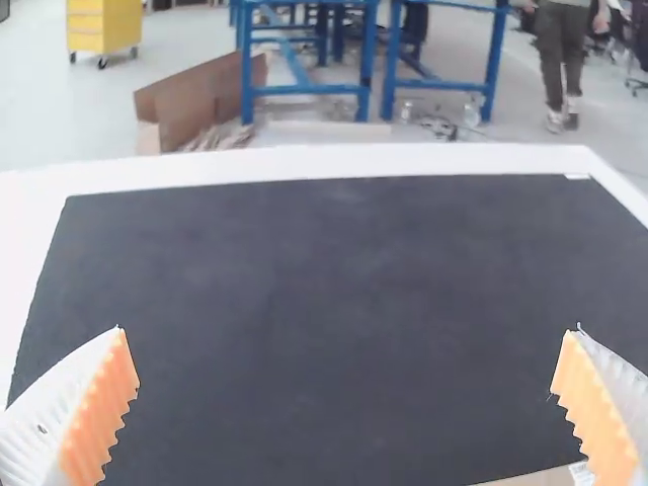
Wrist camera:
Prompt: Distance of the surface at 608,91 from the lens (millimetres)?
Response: 4717 millimetres

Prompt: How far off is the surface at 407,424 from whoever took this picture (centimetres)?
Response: 51.3 centimetres

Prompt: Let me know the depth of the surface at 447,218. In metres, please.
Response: 0.851 metres

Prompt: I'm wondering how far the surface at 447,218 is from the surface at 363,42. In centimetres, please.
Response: 246.5 centimetres

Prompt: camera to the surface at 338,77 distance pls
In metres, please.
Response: 3.829 metres

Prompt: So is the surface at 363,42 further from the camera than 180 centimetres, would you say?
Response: yes

